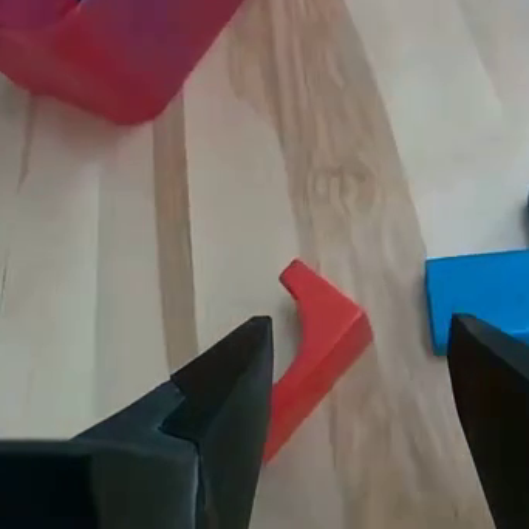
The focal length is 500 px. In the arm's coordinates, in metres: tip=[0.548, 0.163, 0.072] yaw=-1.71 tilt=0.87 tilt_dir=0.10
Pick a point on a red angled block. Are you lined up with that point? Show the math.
Red angled block: pixel (336, 328)
Going straight down, the gripper lands at: (394, 397)
Gap right in the picture ≈ -0.012 m
Gap up in the picture ≈ 0.014 m
Picture right, in the arm's axes = (cos(yaw), sin(yaw)) = (cos(-1.71), sin(-1.71)) = (-0.139, -0.990)
Picture up, in the arm's axes = (-sin(yaw), cos(yaw)) = (0.990, -0.139)
Move = gap right × picture right + gap up × picture up = -0.012 × (-0.139, -0.990) + 0.014 × (0.990, -0.139) = (0.016, 0.010) m
Target = tip + move = (0.548, 0.163) + (0.016, 0.010) = (0.564, 0.173) m
Length of the move = √(0.016² + 0.010²) = 0.019 m
Lined up (within 0.02 m)? 0.019 < 0.02, so yes
